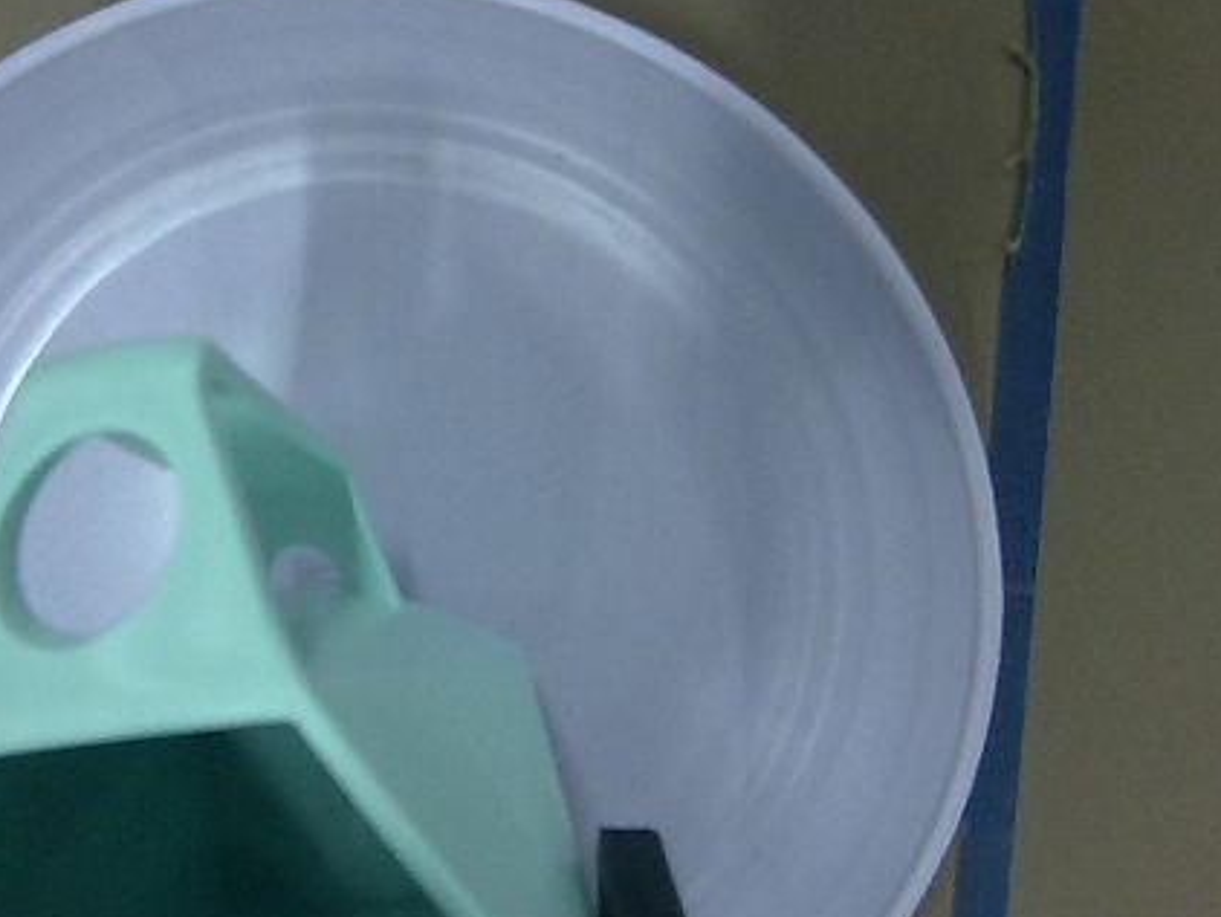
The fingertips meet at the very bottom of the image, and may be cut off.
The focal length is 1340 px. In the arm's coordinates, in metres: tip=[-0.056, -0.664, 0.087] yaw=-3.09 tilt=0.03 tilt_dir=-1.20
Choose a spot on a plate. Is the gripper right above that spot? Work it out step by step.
Plate: at (678, 368)
Spot straight below the gripper: (557, 914)
Gap right in the image ≈ 0.025 m
Gap up in the image ≈ 0.062 m
Image right, in the arm's axes = (cos(yaw), sin(yaw)) = (cos(-3.09), sin(-3.09)) = (-0.999, -0.052)
Image up, in the arm's axes = (-sin(yaw), cos(yaw)) = (0.052, -0.999)
Move = gap right * image right + gap up * image up = 0.025 * (-0.999, -0.052) + 0.062 * (0.052, -0.999) = (-0.022, -0.063) m
New position = tip + move = (-0.056, -0.664) + (-0.022, -0.063) = (-0.078, -0.727) m
Length of the move = sqrt((-0.022)^2 + (-0.063)^2) = 0.067 m
Lined up (within 0.02 m)? 0.067 >= 0.02, so no
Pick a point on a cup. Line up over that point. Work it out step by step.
Cup: at (215, 689)
Spot straight below the gripper: (557, 914)
Gap right in the image ≈ -0.035 m
Gap up in the image ≈ 0.035 m
Image right, in the arm's axes = (cos(yaw), sin(yaw)) = (cos(-3.09), sin(-3.09)) = (-0.999, -0.052)
Image up, in the arm's axes = (-sin(yaw), cos(yaw)) = (0.052, -0.999)
Move = gap right * image right + gap up * image up = -0.035 * (-0.999, -0.052) + 0.035 * (0.052, -0.999) = (0.037, -0.033) m
New position = tip + move = (-0.056, -0.664) + (0.037, -0.033) = (-0.019, -0.697) m
Length of the move = sqrt(0.037^2 + (-0.033)^2) = 0.050 m
Lined up already (within 0.02 m)? 0.050 >= 0.02, so no
